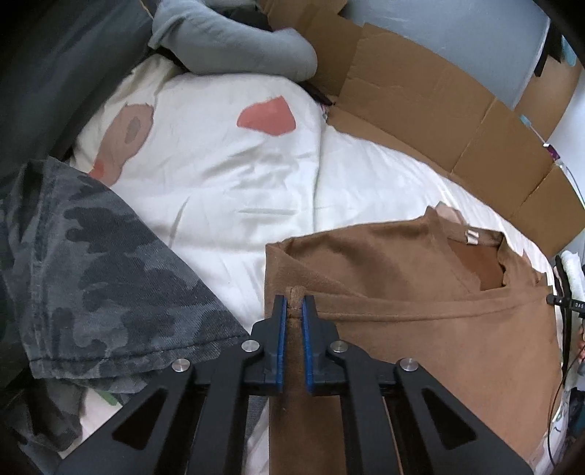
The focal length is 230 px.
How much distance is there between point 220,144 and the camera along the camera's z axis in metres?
0.198

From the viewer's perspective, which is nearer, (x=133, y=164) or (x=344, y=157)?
(x=133, y=164)

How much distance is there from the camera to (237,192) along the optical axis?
190mm

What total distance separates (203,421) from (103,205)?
164 millimetres

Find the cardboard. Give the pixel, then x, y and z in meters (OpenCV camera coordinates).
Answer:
[438,110], at (0.272, -0.251, 0.298)

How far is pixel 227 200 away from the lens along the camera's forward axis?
184mm

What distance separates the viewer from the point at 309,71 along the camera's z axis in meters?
0.279

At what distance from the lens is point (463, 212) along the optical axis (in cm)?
28.1

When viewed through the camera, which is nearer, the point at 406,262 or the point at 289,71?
the point at 406,262

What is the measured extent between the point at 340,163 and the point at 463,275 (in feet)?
0.651

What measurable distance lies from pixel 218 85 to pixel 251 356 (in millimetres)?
282

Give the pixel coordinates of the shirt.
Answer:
(420,303)

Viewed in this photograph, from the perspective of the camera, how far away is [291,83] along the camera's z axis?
0.248m

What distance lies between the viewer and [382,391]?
62 millimetres

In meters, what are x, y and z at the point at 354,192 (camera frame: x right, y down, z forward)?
(0.068, -0.058, 0.236)

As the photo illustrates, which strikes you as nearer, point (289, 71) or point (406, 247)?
point (406, 247)

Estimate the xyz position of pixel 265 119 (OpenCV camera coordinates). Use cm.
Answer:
(-3.0, -13.9, 22.1)

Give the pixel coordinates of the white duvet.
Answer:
(226, 175)

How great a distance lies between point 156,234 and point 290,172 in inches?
5.53

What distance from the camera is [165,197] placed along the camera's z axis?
17.2cm

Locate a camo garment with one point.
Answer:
[91, 263]
